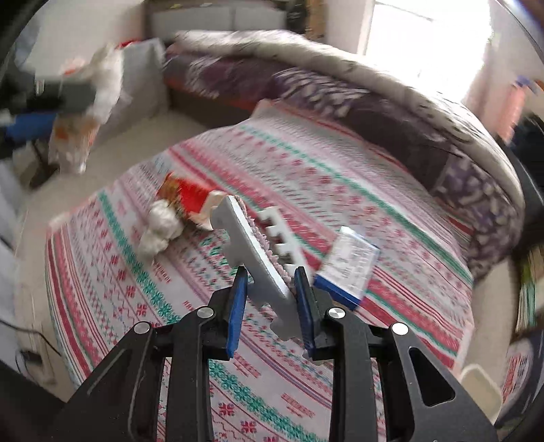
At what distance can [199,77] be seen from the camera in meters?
0.76

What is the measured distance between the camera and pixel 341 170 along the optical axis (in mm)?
369

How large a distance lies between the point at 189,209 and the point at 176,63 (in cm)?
112.8

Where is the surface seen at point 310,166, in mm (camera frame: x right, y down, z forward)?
(70, -97, 366)

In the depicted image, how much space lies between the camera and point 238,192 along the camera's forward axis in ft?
1.09

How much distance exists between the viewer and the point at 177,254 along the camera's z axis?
0.854ft

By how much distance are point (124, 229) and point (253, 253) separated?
0.903ft

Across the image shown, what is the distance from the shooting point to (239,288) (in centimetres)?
9.8

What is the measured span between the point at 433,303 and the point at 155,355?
1.103 feet

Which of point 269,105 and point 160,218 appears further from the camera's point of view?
point 269,105

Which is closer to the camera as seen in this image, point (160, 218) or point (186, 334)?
point (186, 334)

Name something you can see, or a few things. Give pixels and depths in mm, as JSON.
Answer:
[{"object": "torn red carton", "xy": [190, 200], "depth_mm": 263}, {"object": "cloth", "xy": [340, 176], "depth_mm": 357}, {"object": "small blue-and-white box", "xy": [347, 268], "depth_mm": 237}]

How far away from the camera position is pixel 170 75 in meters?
0.90

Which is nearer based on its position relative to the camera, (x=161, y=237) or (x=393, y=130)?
(x=161, y=237)

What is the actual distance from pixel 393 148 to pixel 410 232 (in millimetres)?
223

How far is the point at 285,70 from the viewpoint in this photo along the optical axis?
0.57m

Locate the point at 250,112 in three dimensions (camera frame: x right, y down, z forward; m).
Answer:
(-0.076, -0.381, 0.666)

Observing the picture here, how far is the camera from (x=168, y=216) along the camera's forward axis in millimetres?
242
